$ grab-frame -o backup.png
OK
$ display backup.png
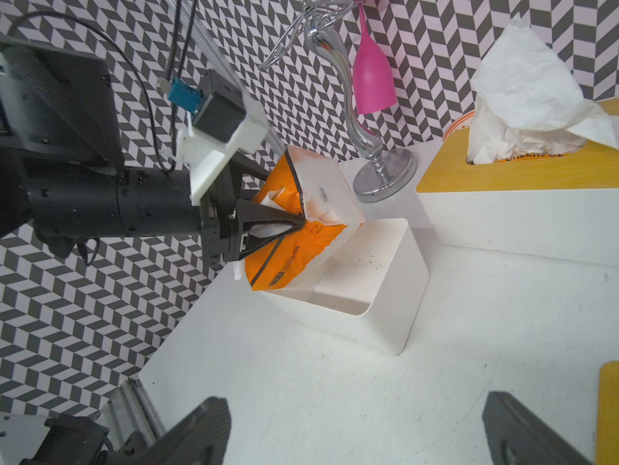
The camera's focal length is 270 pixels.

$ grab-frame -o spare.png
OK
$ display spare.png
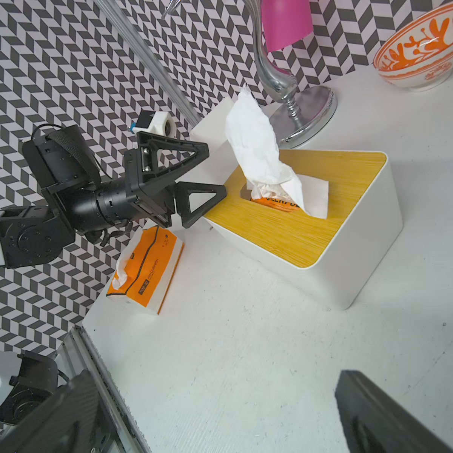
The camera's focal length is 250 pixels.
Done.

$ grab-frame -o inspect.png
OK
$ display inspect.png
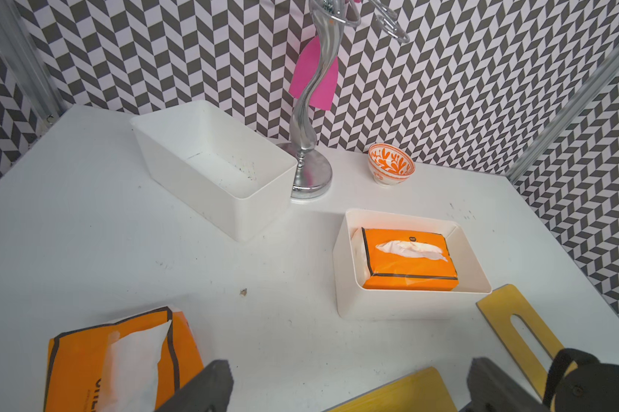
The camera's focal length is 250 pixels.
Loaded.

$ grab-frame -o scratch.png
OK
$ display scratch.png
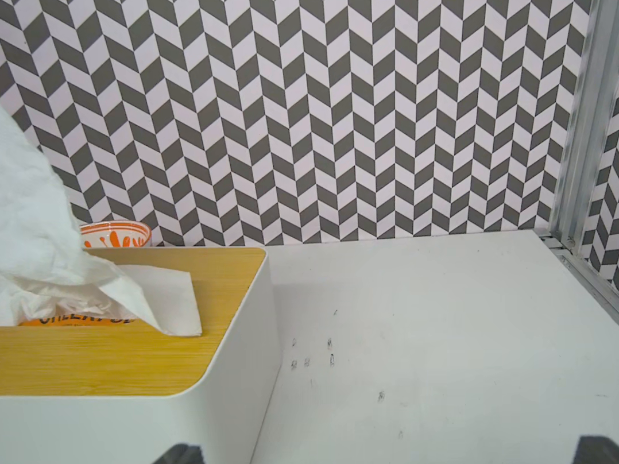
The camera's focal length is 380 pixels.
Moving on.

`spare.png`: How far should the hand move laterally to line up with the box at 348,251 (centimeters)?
13.5 centimeters to the right

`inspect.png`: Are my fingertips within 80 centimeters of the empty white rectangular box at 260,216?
yes

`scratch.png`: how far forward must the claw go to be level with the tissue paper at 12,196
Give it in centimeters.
roughly 9.3 centimeters

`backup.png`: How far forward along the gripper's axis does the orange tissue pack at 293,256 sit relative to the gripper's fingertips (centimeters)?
roughly 21.1 centimeters

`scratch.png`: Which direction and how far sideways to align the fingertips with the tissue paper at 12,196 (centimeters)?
15.4 centimeters to the left

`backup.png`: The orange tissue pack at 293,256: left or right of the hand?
left

